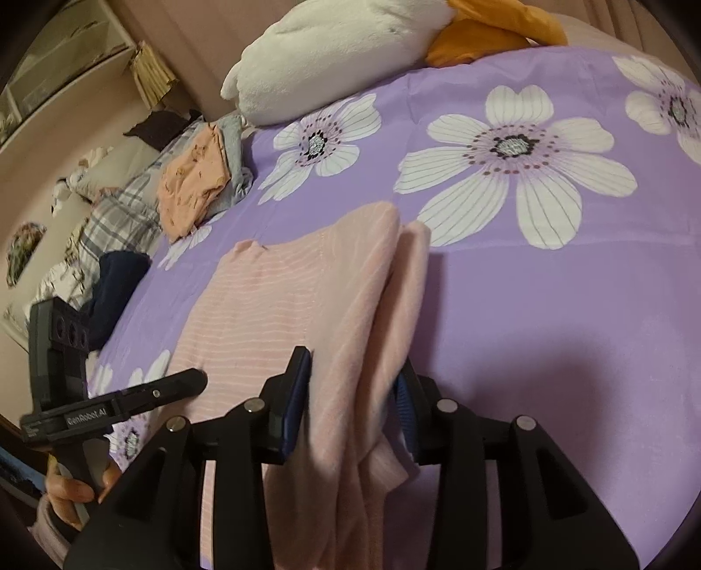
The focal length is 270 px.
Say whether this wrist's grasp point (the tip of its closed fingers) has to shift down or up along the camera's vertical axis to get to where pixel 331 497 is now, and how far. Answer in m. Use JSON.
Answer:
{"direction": "down", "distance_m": 0.035}

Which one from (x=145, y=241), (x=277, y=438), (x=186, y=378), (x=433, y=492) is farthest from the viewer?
(x=145, y=241)

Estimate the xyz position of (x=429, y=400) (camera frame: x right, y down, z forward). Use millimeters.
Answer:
(26, 38, 83)

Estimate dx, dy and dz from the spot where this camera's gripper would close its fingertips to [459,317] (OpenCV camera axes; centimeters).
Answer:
(5.7, -2.0, 0.7)

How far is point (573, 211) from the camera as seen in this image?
13.1 cm

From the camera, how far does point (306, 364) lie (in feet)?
0.352

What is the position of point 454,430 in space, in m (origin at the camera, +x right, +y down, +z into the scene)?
(0.029, 0.041, 0.065)

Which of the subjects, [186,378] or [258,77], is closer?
[186,378]

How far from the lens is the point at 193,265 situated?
38.3cm

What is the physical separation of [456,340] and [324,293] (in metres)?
0.074

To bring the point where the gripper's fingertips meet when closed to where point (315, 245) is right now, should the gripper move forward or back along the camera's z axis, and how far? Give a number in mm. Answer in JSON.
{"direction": "forward", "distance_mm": 52}

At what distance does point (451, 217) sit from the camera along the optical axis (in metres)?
0.182

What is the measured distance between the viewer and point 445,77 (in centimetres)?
25.5

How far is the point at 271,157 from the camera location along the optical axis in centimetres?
45.7

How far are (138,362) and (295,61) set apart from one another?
20.03 inches

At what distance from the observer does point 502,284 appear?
13.3 cm

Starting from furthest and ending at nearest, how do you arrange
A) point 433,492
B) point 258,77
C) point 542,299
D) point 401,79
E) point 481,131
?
point 258,77 > point 401,79 > point 481,131 > point 542,299 > point 433,492

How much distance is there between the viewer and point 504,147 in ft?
0.655

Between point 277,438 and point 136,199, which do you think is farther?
point 136,199

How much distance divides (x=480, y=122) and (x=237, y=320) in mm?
321

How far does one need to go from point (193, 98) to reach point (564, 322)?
1849mm

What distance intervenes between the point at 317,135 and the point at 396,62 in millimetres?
174

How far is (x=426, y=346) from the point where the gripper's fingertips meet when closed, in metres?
0.039

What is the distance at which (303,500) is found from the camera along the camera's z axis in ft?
0.229

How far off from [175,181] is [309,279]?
534mm

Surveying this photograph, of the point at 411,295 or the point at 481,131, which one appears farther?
the point at 481,131

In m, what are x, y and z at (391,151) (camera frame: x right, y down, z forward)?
(0.047, -0.159, 0.285)
